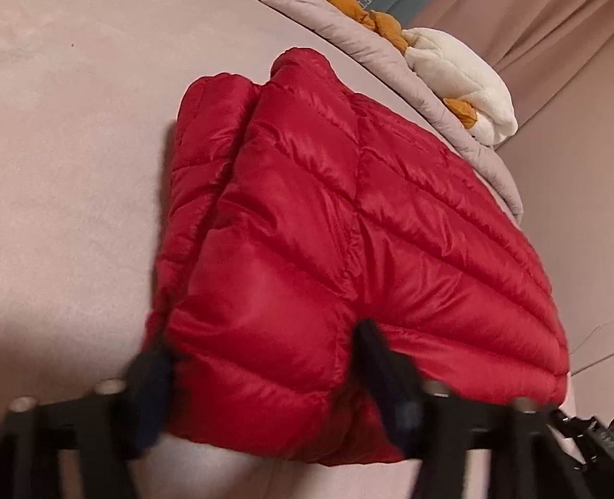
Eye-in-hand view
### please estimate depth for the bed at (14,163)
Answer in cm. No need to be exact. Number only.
9

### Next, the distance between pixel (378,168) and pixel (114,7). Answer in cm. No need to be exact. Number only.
31

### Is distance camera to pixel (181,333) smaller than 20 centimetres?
Yep

